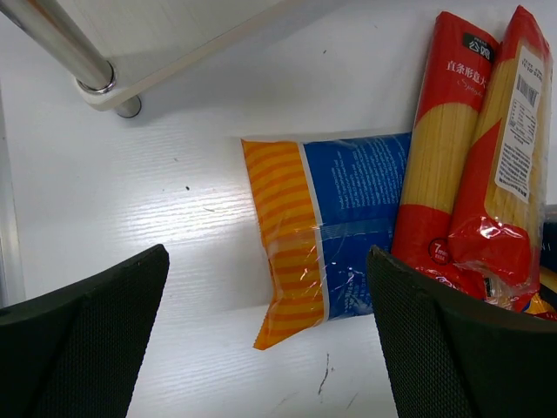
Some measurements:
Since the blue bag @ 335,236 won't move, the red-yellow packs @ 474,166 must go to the left in the image to meet it.
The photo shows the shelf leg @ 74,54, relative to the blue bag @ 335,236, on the left.
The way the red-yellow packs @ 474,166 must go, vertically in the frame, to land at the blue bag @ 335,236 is down.
